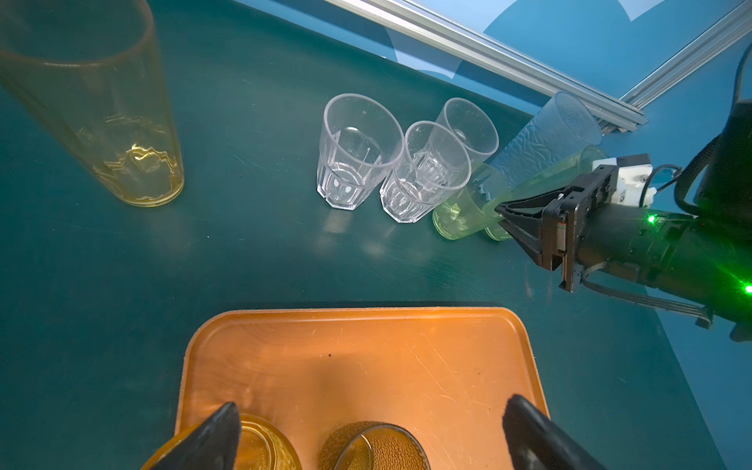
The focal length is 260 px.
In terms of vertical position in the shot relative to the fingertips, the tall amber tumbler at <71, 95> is further up.
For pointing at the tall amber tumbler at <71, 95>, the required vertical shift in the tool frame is up.
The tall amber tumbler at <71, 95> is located 205 mm from the end effector's fingertips.
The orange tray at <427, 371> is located 208 mm from the end effector's fingertips.
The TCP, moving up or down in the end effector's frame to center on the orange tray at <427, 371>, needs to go 140 mm down.
